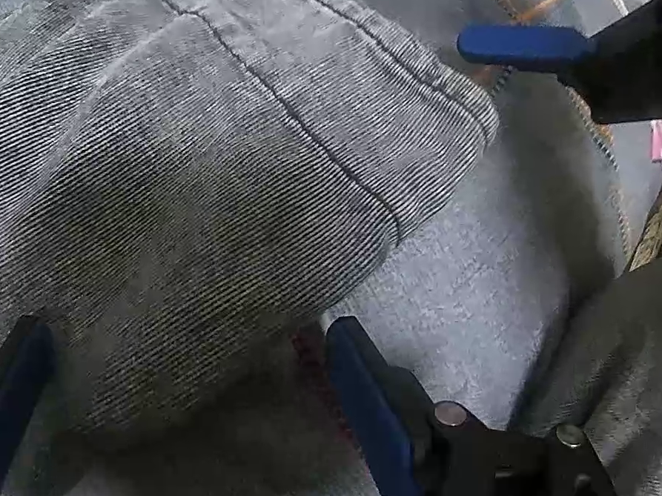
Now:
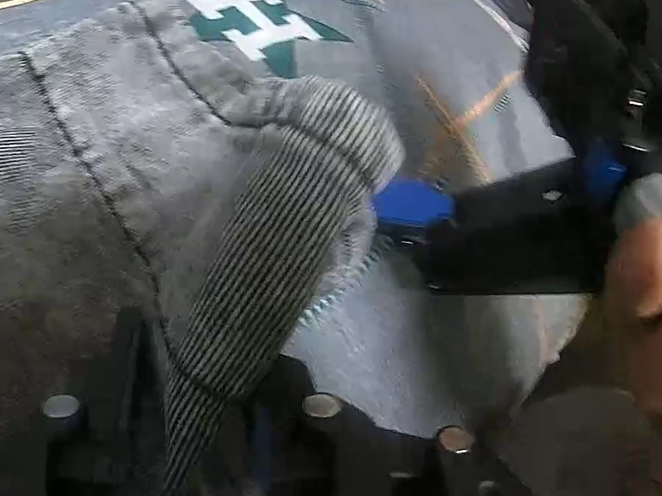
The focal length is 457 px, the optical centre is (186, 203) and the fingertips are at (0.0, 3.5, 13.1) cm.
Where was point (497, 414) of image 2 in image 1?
[601, 263]
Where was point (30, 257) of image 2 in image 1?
[156, 97]
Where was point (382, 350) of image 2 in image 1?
[482, 207]
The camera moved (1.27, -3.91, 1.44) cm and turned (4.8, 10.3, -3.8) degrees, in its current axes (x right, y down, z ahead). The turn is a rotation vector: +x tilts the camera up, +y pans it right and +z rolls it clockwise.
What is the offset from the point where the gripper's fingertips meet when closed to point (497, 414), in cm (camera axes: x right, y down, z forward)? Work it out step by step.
In image 1: (601, 263)
Lens distortion: too large to triangulate
Estimated depth ≈ 16.2 cm
Right of the camera ≈ 14.7 cm
Down from the camera ≈ 10.0 cm
Offset = (right, down, depth) - fingertips = (14.7, 10.0, 16.2) - (0.0, 3.5, 13.1) = (14.7, 6.5, 3.1) cm
Between the fingers? no
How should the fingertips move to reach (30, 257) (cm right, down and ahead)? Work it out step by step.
In image 1: (156, 97)
Lens distortion: small
With the camera's turn undone = (156, 97) rotated by (-4.8, -10.3, 3.8) degrees = (79, 130)
Parallax in y = 130 - 257 = -127 px
Pixels from centre = 130 - 203 = -73 px
Depth = (focal length × move down - pixels from centre × move ahead) / parallax = (457 × (-3.91) - (-73) × 1.44) / (-127) = (-1786.87 - (-105.12)) / (-127) = -1681.75 / (-127) = 13.2 cm
Right of the camera ≈ -4.7 cm
Down from the camera ≈ 1.7 cm
Offset = (right, down, depth) - fingertips = (-4.7, 1.7, 13.2) - (0.0, 3.5, 13.1) = (-4.7, -1.8, 0.1) cm
Between the fingers? maybe
